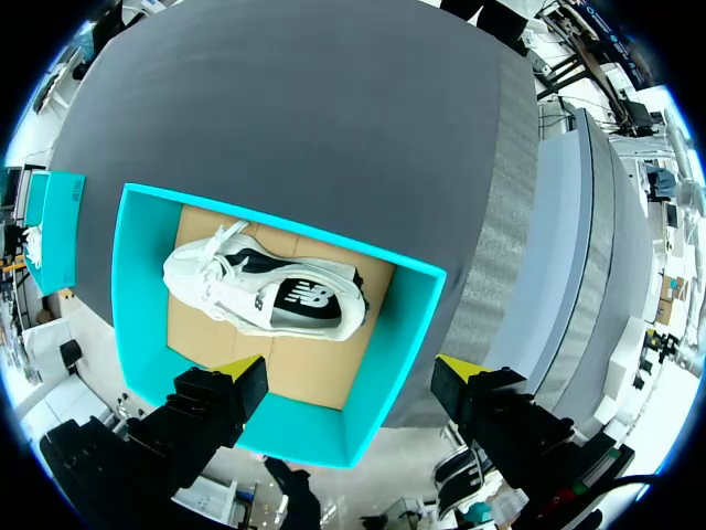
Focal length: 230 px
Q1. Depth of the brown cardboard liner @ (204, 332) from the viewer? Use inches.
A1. Somewhere near 13 in.

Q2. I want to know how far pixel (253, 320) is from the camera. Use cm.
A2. The depth is 22 cm.

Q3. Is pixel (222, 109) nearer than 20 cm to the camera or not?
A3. no

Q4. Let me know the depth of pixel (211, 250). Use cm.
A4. It's about 23 cm away.

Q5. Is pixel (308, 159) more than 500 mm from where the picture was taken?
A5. no

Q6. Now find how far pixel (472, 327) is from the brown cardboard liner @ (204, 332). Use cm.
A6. Approximately 47 cm.

